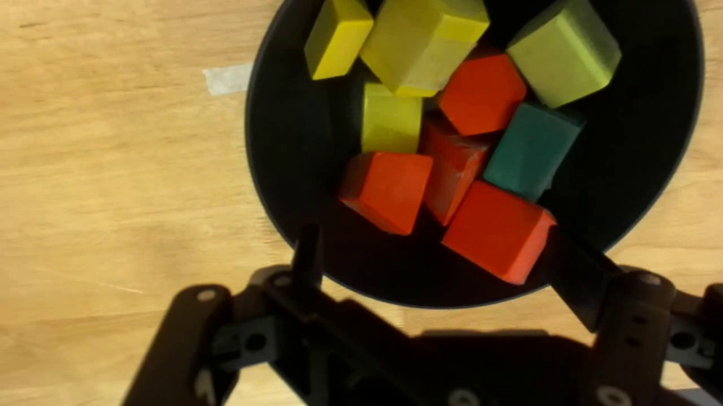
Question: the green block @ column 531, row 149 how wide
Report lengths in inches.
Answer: Around 1.1 in

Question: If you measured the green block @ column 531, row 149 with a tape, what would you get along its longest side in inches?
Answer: Around 1.6 in

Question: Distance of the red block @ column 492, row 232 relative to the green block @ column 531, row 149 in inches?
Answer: Around 1.7 in

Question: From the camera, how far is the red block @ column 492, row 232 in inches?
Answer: Around 7.8 in

